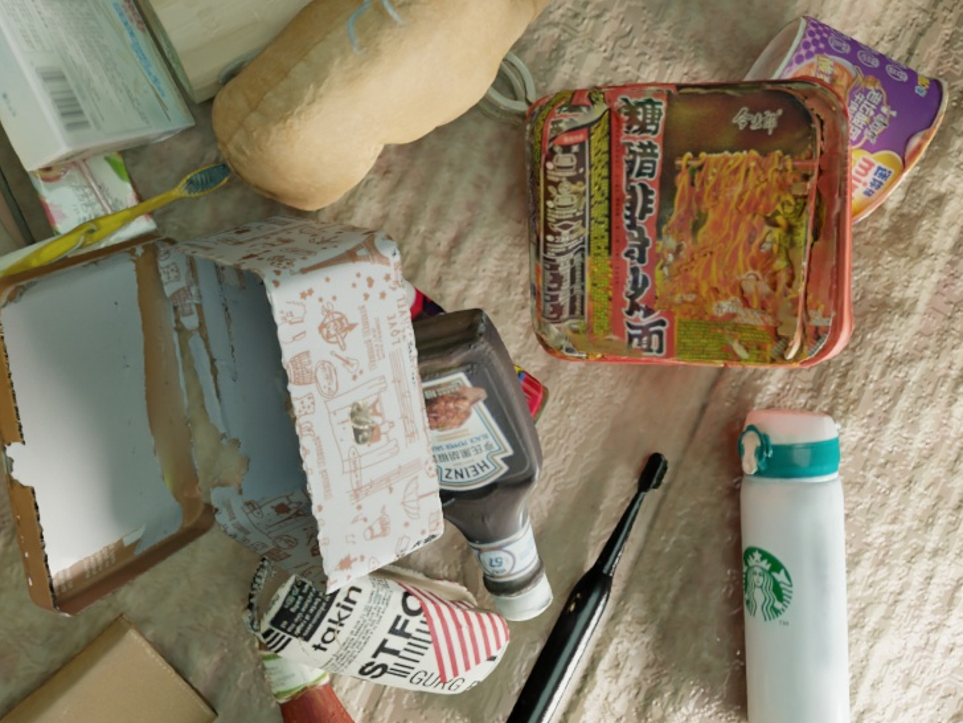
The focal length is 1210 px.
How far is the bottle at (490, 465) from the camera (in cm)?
70.3
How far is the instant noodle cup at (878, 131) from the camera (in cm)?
75.9
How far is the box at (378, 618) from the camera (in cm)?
71.6
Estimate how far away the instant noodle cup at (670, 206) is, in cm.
71.8
